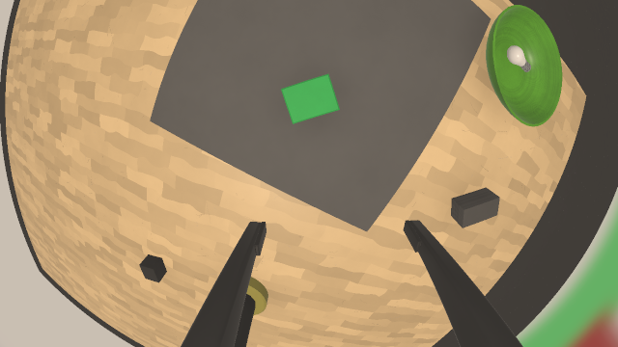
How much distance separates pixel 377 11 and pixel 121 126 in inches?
14.21

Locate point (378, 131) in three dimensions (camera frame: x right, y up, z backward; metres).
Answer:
(0.076, 0.046, -0.249)

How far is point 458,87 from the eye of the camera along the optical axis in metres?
0.225

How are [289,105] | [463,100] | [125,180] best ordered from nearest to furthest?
[289,105]
[463,100]
[125,180]

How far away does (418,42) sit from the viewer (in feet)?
0.694

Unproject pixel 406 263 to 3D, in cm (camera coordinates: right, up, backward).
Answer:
(14.7, -13.6, -31.6)

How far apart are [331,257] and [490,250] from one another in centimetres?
28.6

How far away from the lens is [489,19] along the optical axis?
0.189 metres

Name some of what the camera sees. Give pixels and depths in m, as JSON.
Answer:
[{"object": "cube", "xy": [153, 268], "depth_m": 0.303}, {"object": "bowl", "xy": [517, 84], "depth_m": 0.211}, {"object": "block", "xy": [310, 98], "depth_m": 0.202}, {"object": "bulb", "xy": [518, 58], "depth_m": 0.180}]

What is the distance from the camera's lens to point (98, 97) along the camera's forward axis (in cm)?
23.8

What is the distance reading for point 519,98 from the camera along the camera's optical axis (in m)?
0.212

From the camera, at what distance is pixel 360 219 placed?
0.287m

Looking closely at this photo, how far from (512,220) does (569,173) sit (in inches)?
87.80

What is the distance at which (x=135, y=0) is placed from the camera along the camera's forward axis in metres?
0.192

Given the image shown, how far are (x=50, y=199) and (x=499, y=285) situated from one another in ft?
10.005

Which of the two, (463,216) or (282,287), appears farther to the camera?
(282,287)

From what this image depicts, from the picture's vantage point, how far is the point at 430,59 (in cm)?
21.7
